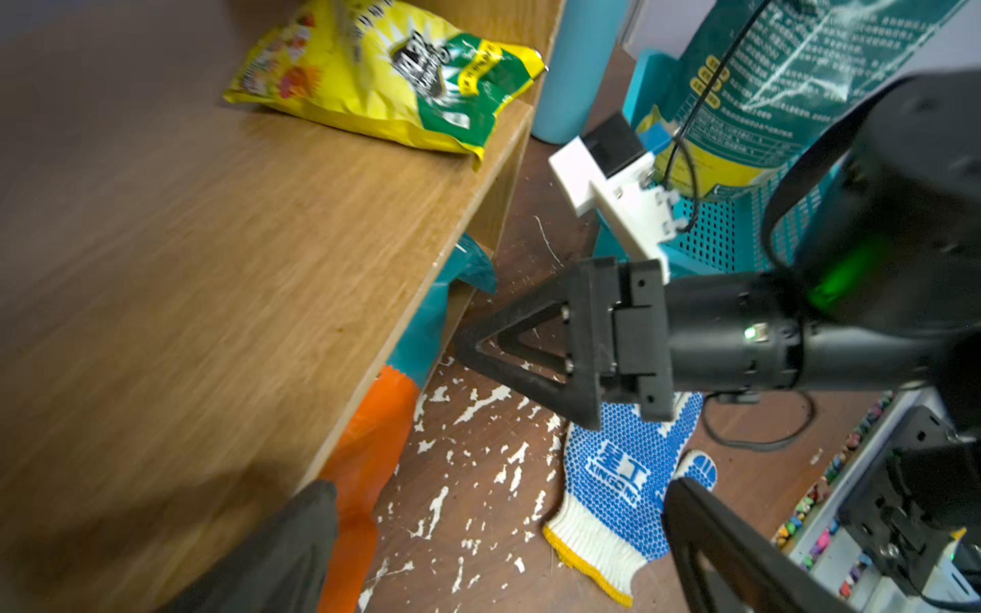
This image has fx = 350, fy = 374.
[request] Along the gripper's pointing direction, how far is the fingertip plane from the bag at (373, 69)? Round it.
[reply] approx. 14 cm
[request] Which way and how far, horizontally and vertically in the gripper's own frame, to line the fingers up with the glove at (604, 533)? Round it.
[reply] right by 9 cm / down by 19 cm
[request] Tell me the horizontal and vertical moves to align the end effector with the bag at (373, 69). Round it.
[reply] left by 6 cm / up by 11 cm
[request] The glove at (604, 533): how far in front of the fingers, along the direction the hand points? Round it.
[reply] approx. 10 cm
